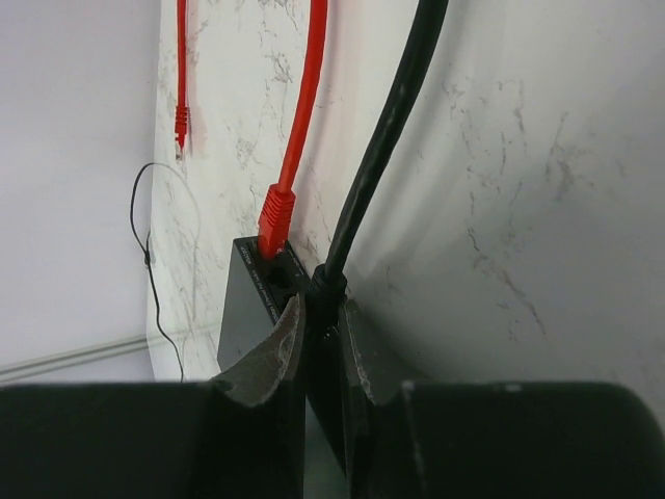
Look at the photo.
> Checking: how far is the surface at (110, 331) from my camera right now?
roughly 901 millimetres
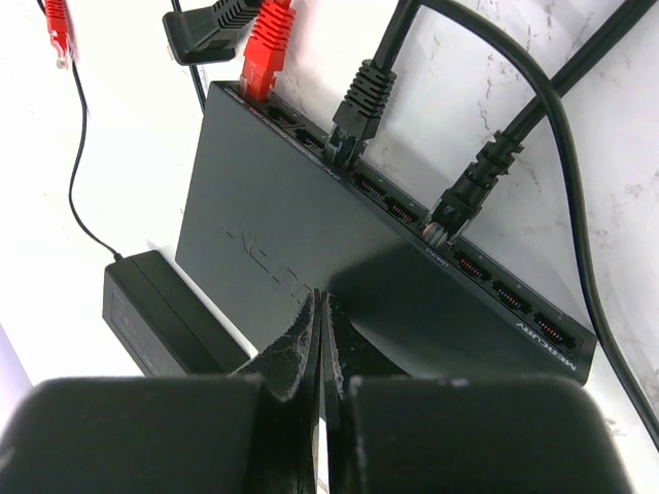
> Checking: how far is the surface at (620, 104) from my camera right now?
roughly 100 millimetres
